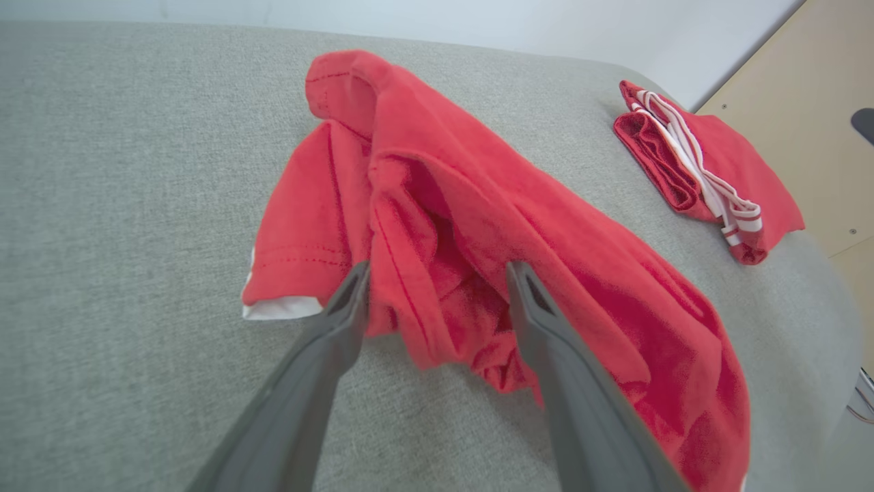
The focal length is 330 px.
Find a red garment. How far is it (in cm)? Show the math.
Pixel: (720, 186)
Endpoints: (639, 87), (770, 249)
Span in pixels = √((770 - 639)² + (249 - 87)²) = 208 px
Real span ≈ 17.1 cm
Depth = focal length · real span / span in pixels = 330 · 17.1 / 208 = 27.1 cm
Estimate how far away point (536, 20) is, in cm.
55.1
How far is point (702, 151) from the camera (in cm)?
29.0
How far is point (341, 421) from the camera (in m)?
0.112
